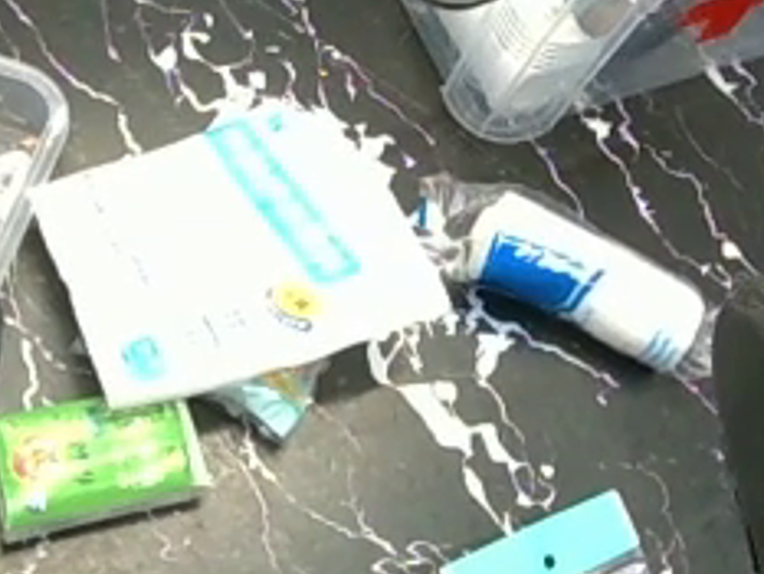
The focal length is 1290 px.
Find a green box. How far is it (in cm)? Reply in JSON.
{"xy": [83, 460], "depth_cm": 37.5}
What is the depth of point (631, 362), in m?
0.461
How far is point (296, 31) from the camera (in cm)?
49.3
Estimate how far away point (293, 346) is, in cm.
39.1
